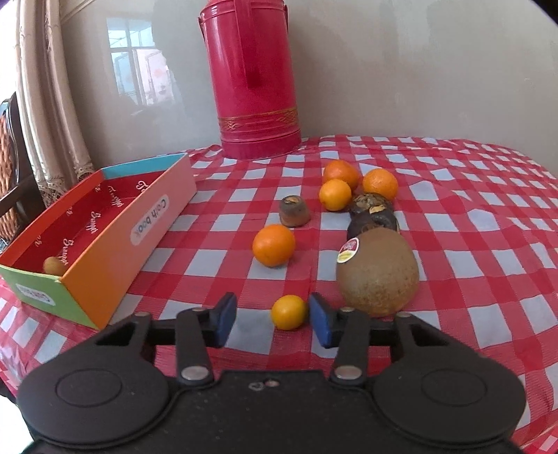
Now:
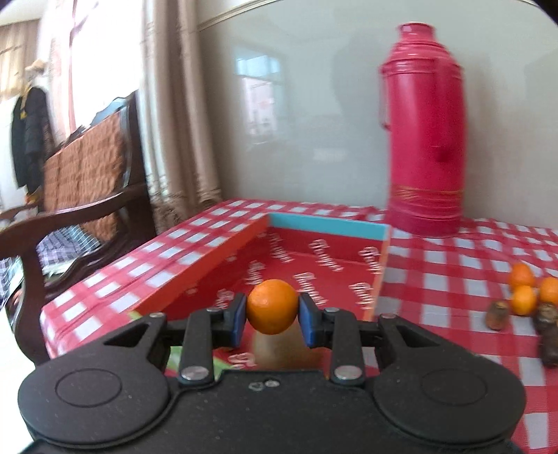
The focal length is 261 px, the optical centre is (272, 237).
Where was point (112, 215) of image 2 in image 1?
[11, 212]
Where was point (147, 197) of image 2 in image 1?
[36, 187]
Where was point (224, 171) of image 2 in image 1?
[94, 145]
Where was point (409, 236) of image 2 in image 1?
[236, 162]
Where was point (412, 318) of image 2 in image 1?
[203, 227]
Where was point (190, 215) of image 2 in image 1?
hidden
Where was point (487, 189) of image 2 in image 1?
[334, 107]
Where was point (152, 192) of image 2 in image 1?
[37, 181]
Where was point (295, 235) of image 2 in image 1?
[124, 182]
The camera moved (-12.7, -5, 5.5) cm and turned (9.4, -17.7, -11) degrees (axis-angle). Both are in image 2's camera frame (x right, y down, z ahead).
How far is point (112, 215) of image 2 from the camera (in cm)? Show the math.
In image 1: (11, 212)
Lens distortion: too large to triangulate
Depth ≈ 72.6 cm
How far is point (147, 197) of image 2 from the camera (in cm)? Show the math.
In image 1: (36, 187)
Lens distortion: too large to triangulate
Depth ≈ 72.7 cm
